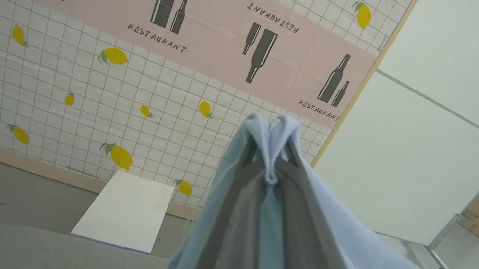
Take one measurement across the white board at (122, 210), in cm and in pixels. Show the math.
True span ~ 22.1 cm
Endpoints: (93, 201), (161, 223)
Apparent span = sqrt((161 - 93)**2 + (223 - 201)**2) = 71 px
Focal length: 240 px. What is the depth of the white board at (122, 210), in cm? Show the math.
Distance from the camera = focal length * true span / apparent span = 240 * 22.1 / 71 = 74.7 cm
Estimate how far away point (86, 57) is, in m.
0.71
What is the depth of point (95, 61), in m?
0.72
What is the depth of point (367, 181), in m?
1.28
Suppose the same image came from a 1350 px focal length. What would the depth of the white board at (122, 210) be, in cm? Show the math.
Distance from the camera = focal length * true span / apparent span = 1350 * 22.1 / 71 = 420.2 cm
